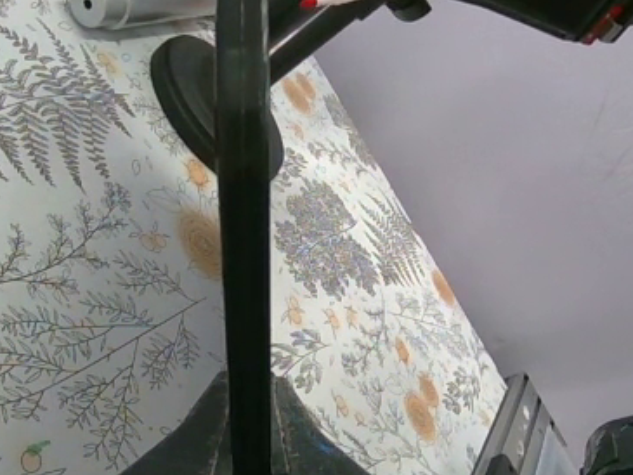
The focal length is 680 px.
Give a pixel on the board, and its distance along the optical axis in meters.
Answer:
[243, 148], 0.075 meters

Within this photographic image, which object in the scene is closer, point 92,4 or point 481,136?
point 92,4

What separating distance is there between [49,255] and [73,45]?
5.96 inches

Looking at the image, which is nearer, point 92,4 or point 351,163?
point 92,4

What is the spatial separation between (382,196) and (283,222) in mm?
228

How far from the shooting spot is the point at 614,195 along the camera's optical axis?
2.294 ft

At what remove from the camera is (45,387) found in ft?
0.801

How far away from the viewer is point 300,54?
44.7 centimetres

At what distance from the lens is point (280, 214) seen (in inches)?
18.94

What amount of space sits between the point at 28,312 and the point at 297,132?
366 millimetres

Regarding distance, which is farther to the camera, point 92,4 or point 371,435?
point 371,435

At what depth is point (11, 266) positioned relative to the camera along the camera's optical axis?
26.1 centimetres

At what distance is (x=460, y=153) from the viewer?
74.6cm

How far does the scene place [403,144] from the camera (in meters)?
0.766

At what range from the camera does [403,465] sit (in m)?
0.440

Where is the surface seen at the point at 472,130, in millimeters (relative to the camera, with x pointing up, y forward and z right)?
(109, 739, 161)

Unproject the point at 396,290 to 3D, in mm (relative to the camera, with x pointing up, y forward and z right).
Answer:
(-46, 591, 68)

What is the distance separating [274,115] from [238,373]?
49.5cm
